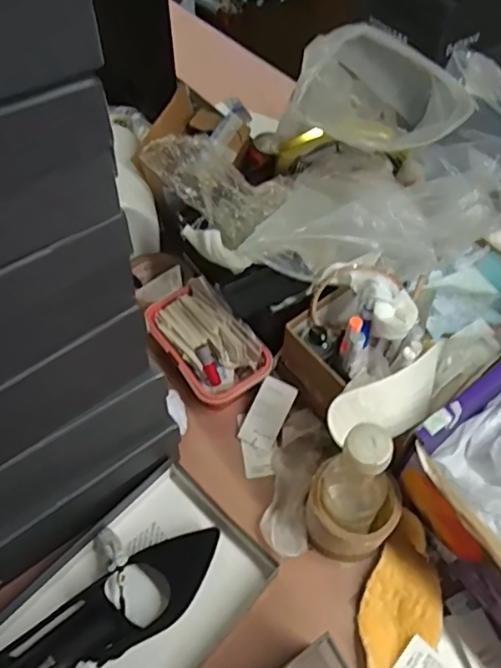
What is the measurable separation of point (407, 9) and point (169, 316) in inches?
22.07

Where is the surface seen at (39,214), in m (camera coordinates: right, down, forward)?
(-0.119, -0.068, 0.323)

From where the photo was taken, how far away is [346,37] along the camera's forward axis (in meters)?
0.557

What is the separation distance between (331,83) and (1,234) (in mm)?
408

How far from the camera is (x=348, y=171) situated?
742 millimetres

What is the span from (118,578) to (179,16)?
0.981 m

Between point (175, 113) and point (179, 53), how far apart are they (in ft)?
1.309

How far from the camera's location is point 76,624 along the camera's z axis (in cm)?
53.2

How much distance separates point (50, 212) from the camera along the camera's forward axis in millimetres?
328

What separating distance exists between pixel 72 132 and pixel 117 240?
0.094m

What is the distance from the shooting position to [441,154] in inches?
27.82

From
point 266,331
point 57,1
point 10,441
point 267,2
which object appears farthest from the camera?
point 267,2

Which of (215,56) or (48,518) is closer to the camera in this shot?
(48,518)

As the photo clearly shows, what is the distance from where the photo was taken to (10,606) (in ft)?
1.832

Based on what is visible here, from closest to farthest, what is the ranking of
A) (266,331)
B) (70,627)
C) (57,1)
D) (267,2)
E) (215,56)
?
(57,1)
(70,627)
(266,331)
(215,56)
(267,2)

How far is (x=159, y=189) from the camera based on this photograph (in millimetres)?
803

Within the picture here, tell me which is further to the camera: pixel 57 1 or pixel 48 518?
pixel 48 518

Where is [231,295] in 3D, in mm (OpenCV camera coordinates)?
(-21, -44, 632)

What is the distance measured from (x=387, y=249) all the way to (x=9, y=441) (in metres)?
0.428

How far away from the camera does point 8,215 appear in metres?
0.308

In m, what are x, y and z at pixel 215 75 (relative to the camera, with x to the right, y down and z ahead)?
(-0.073, -0.545, 1.178)

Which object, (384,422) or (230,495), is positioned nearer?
(384,422)

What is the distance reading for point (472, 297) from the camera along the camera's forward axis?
0.745m
